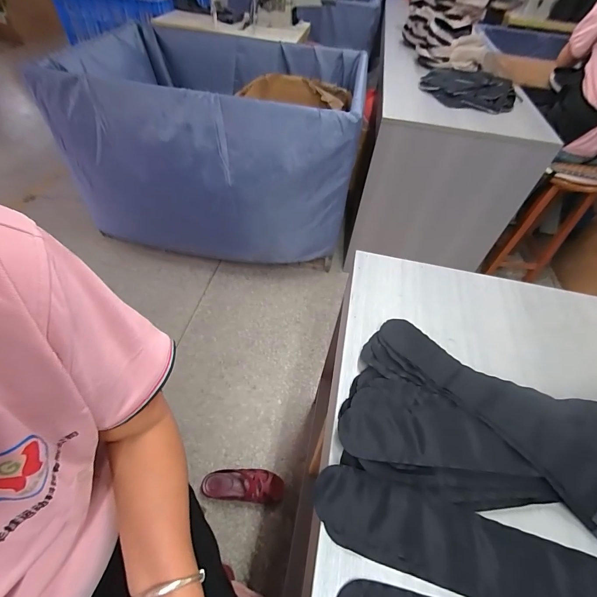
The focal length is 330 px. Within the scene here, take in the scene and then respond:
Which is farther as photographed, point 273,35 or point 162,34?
point 273,35

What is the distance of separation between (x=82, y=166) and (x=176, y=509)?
1.47 m

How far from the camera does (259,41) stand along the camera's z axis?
1.54m

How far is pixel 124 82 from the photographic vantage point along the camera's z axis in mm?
1086

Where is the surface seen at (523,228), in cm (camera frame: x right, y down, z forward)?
(105.6, -32.9, 153.1)

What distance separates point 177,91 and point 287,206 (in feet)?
1.73

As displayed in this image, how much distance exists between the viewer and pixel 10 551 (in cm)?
21.7

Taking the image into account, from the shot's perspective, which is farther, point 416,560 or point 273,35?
point 273,35

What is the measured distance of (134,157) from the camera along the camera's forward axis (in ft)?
4.13

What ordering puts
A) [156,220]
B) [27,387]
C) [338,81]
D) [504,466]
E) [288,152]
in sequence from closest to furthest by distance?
[27,387]
[504,466]
[288,152]
[156,220]
[338,81]

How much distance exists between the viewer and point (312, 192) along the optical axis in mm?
1234

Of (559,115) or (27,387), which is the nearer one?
(27,387)

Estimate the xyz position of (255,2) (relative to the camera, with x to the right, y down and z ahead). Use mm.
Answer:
(-218, -1499, 1653)

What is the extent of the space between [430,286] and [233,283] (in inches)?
41.08

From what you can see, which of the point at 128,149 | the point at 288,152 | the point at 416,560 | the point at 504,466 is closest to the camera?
the point at 416,560

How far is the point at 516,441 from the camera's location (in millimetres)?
407

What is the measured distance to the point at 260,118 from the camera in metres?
1.07

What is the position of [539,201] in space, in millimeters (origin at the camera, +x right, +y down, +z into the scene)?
(1023, -409, 1384)

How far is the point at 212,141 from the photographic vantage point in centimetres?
111.4

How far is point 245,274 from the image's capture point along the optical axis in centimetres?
152.1

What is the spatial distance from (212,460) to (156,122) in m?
1.14

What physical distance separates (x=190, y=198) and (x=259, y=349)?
67.8 cm

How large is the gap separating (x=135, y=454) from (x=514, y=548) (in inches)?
16.89
